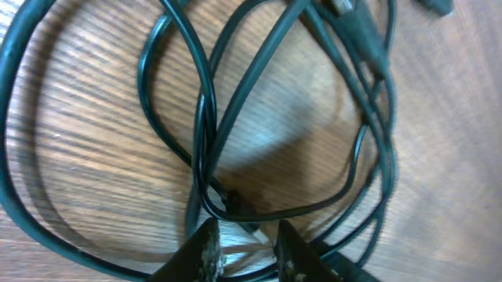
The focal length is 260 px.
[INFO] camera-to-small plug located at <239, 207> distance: 5 inches
